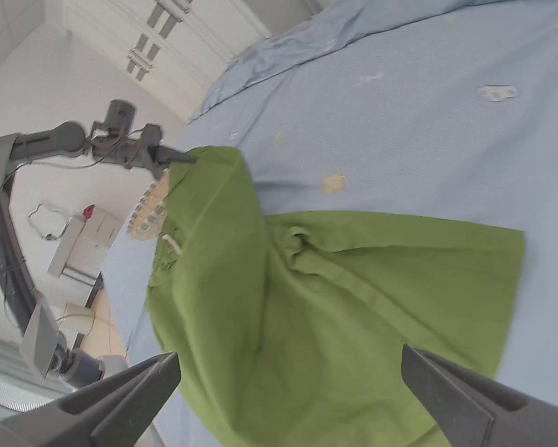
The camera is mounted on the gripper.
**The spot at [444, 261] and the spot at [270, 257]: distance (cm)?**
around 17.6 cm

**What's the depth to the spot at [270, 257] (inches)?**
around 10.6 in

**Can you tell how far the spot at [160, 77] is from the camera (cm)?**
around 182.9 cm

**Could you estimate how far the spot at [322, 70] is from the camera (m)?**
around 0.526 m

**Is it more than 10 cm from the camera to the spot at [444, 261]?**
yes

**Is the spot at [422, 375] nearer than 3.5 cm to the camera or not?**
no

